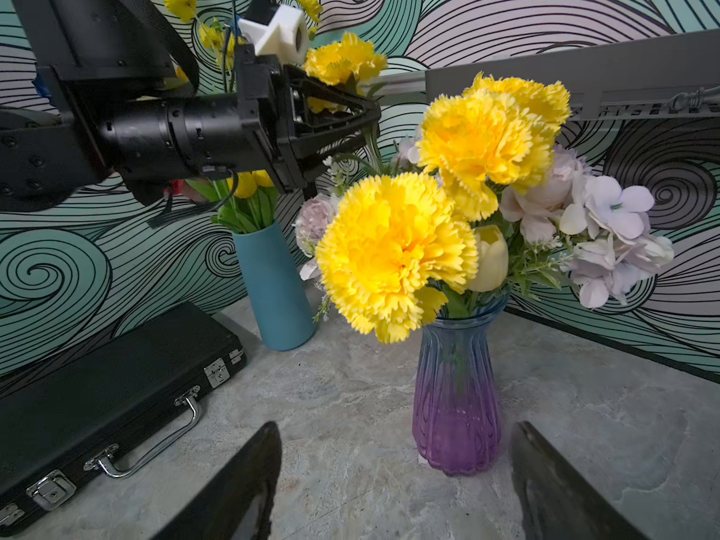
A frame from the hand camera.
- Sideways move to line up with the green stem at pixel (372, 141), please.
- 1.9 cm left
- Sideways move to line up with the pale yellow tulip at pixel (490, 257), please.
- 6.2 cm right
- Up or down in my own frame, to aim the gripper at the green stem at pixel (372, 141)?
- up
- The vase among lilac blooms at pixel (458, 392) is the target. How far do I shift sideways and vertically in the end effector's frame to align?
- 6.6 cm right / 15.3 cm down
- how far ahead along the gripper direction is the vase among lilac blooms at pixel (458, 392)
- 15.8 cm
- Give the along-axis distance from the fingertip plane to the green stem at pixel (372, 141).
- 22.2 cm
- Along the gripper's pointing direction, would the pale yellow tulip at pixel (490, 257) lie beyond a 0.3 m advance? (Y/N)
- N
